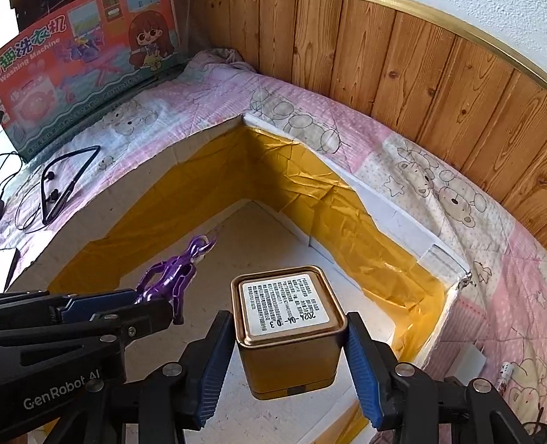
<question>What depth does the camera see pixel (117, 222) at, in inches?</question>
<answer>7.9 in</answer>
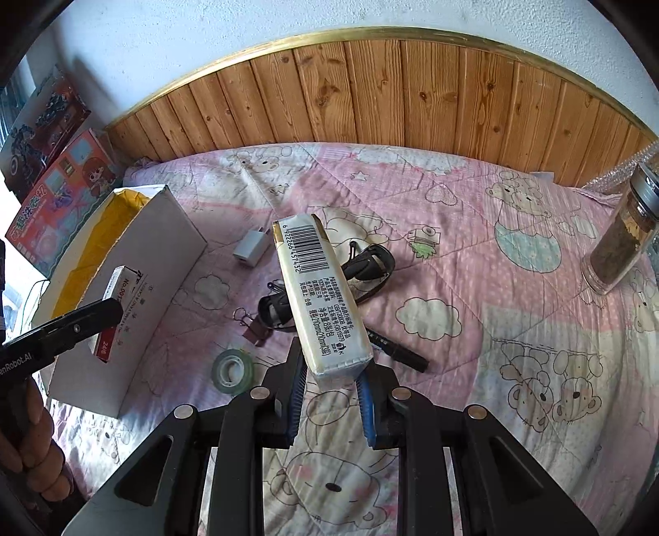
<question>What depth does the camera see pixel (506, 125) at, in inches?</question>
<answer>11.4 in</answer>
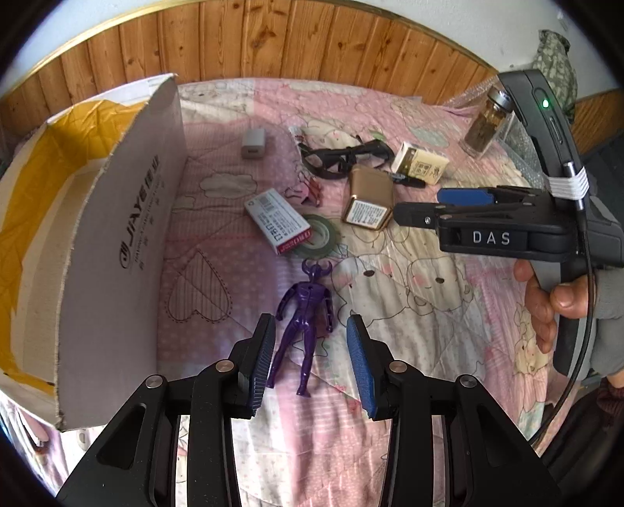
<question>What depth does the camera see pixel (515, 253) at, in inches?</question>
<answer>3.4 in</answer>
